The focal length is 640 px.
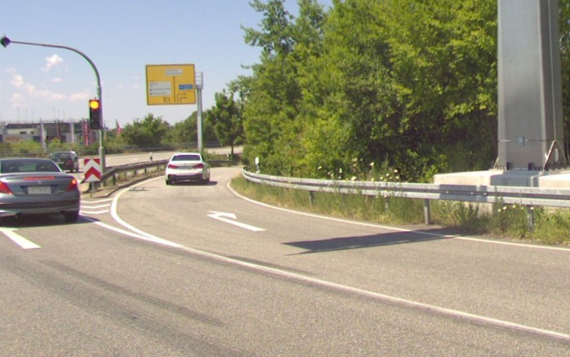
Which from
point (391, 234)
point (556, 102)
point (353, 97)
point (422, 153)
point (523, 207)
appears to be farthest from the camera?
point (422, 153)

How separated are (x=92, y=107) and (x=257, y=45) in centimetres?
988

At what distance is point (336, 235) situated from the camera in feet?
38.0

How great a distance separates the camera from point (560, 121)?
12.9 m

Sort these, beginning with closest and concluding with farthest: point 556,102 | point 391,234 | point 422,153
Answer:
1. point 391,234
2. point 556,102
3. point 422,153

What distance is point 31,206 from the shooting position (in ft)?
46.8

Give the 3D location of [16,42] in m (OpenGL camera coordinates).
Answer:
(-10.43, 5.25, -27.12)

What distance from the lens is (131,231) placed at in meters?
13.4

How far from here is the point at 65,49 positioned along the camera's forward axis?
2751 centimetres

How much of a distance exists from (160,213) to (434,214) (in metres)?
7.30

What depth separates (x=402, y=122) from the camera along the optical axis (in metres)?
20.1

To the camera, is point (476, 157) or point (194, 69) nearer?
point (476, 157)

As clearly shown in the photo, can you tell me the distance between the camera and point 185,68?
58.8m

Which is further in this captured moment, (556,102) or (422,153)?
(422,153)

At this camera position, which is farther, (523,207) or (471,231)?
(471,231)

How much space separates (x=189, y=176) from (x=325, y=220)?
602 inches

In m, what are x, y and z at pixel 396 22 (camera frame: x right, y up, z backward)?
(2.92, 3.96, -16.48)

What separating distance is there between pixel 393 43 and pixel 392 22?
709 mm

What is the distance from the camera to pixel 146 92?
59052 mm

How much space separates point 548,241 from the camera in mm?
10078

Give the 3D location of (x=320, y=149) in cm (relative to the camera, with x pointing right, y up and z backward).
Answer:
(117, 89, -2041)

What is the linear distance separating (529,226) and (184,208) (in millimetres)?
10607

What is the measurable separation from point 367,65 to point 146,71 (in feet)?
142
